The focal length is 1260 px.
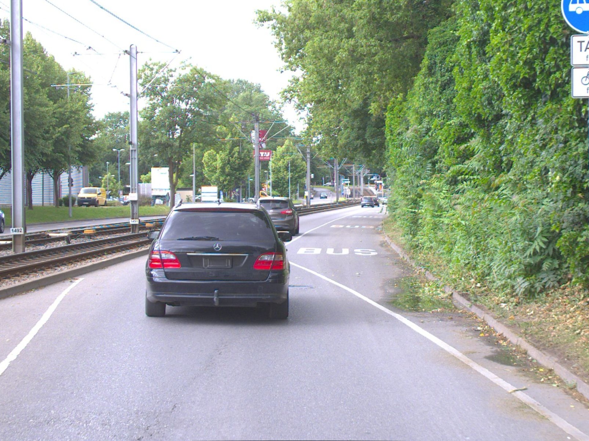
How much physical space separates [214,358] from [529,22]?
551 cm

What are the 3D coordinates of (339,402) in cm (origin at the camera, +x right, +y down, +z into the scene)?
(34, 136, 951)

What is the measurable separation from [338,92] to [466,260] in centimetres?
1318

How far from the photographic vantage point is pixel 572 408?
941 cm

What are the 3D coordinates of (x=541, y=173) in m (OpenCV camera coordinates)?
(3.23, -0.61, 16.50)

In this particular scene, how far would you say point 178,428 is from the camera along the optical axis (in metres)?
8.48

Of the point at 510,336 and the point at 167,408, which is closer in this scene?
the point at 167,408

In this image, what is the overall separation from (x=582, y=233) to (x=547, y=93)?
1779 millimetres

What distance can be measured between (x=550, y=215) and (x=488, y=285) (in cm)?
306

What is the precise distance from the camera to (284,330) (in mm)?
14623

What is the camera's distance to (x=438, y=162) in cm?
2797

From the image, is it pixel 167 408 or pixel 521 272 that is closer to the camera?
pixel 167 408

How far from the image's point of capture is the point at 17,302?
17.3 meters

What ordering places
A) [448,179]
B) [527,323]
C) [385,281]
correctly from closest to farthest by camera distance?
1. [527,323]
2. [385,281]
3. [448,179]

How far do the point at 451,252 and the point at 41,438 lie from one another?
1644 centimetres

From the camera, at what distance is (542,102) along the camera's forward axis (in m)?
15.0

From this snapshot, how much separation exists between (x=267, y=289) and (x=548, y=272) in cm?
372

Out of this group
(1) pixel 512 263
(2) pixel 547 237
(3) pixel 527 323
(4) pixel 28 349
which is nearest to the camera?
(4) pixel 28 349

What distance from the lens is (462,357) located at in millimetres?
12340

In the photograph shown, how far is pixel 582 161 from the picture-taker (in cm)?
1389

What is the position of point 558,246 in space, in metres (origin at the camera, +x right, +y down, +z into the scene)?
(3.26, 0.32, 15.58)

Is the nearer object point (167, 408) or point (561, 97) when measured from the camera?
point (167, 408)

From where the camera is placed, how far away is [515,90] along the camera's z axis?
15.3 metres
